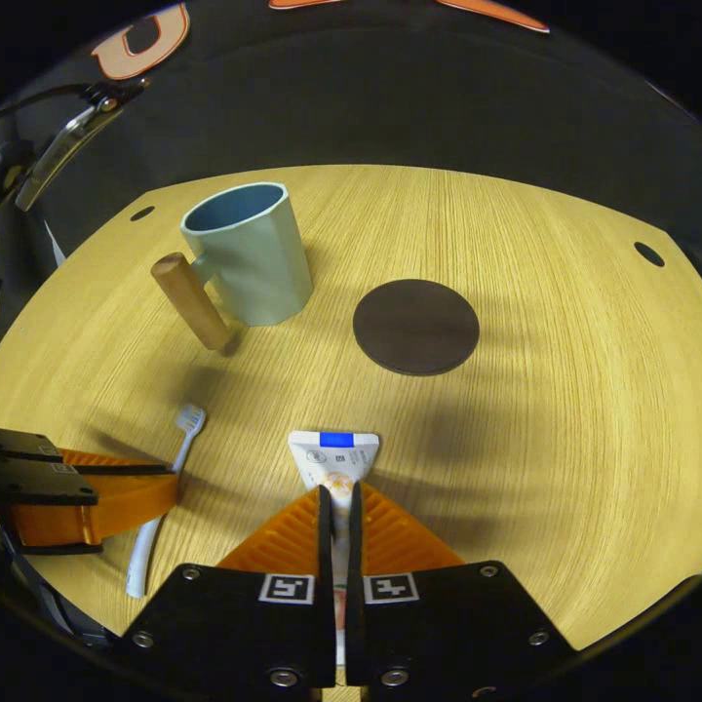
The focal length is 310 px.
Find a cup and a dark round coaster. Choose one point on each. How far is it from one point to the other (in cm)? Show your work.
Cup: at (252, 237), depth ≈ 16.0 cm
Dark round coaster: at (416, 325), depth ≈ 20.9 cm
Difference across the image ≈ 11.5 cm
Depth difference = 20.9 - 16.0 = 4.9 cm
Straight-line distance = sqrt(difference across the image^2 + depth difference^2) = sqrt(11.5^2 + 4.9^2) = 12.5 cm
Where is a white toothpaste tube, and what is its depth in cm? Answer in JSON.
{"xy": [334, 454], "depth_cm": 15.4}
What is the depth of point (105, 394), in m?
0.223
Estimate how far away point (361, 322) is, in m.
0.218
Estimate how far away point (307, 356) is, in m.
0.213
